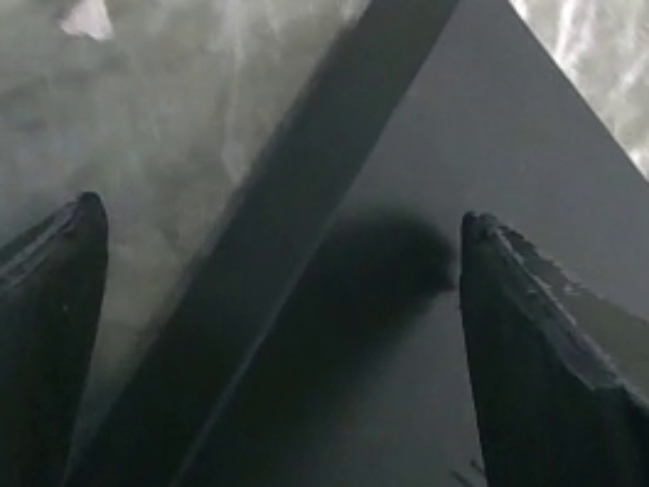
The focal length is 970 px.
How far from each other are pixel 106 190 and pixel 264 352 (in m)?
0.04

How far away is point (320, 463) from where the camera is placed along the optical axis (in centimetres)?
14.5

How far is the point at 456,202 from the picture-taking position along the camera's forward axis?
15.7 centimetres

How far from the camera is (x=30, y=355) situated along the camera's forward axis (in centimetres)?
11.8

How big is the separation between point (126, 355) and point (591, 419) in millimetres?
94

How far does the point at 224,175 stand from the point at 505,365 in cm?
6.8

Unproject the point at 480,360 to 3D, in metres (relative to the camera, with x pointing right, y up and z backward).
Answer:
(0.022, -0.016, -0.137)

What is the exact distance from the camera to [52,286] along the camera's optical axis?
12.6 centimetres

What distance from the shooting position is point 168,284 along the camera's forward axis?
0.535 ft

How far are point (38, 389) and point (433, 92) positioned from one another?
74mm

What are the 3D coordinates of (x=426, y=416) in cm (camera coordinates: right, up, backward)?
(1.6, -2.7, -15.8)

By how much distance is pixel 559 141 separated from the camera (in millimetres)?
172

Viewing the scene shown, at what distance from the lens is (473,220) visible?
0.481 feet

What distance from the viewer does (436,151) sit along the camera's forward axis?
153 millimetres

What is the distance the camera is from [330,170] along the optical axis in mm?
147

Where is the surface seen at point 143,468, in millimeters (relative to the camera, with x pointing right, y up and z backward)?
(-25, -30, -136)

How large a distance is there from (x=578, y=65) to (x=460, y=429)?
0.311 feet
